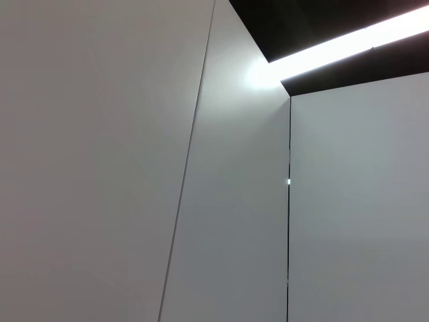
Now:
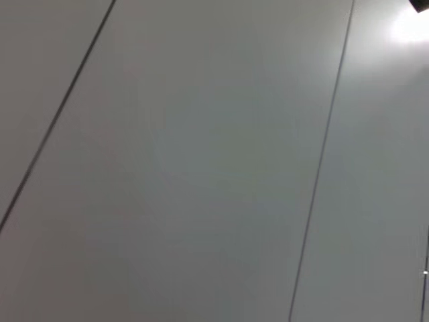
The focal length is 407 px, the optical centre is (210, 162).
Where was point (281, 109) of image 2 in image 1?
[131, 154]
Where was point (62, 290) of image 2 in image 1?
out of view
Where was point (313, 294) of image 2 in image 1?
out of view
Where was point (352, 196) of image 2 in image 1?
[212, 248]
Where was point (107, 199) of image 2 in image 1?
out of view
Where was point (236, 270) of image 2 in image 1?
out of view
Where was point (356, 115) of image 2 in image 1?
[214, 160]
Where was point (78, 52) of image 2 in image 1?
out of view
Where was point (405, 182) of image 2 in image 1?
[262, 227]
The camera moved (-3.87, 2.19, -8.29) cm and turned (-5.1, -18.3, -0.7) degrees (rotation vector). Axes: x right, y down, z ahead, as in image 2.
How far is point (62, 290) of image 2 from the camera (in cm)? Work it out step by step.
Same point in image 1: out of view, so can't triangulate
Depth ≈ 38.9 cm
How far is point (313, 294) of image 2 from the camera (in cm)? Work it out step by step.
Same point in image 1: out of view, so can't triangulate
Depth ≈ 61.6 cm
